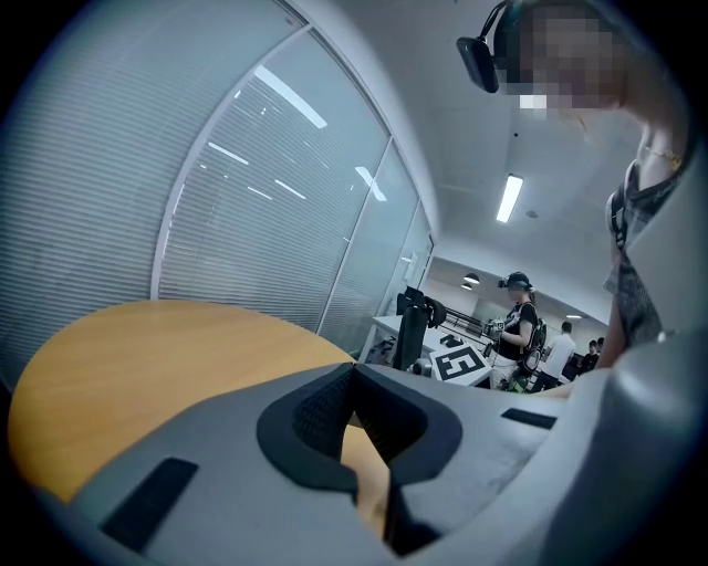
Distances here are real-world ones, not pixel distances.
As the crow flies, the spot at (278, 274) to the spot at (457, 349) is 94 cm.
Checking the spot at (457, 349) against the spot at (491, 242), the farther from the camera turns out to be the spot at (491, 242).
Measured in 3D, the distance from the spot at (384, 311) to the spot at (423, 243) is 150 cm.
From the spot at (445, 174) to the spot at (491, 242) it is 190 cm.
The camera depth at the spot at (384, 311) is 244 cm.
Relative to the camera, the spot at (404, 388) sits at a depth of 7 cm.
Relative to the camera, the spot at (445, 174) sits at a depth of 265 cm.
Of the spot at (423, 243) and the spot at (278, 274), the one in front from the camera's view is the spot at (278, 274).
